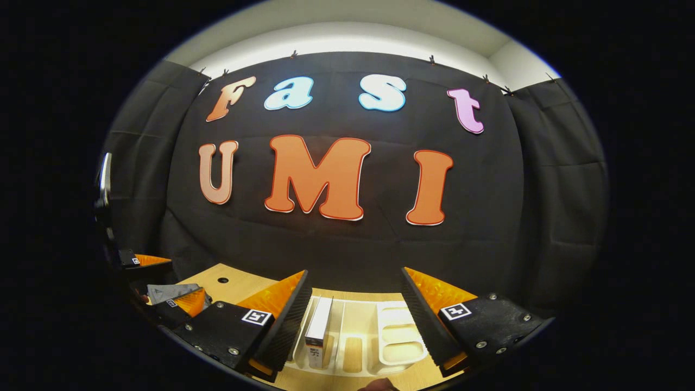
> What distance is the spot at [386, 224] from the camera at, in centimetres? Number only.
58.0
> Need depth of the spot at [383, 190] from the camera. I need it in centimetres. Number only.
56.4
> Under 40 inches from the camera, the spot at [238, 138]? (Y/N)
Y
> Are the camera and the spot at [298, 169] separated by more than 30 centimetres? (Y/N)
Y
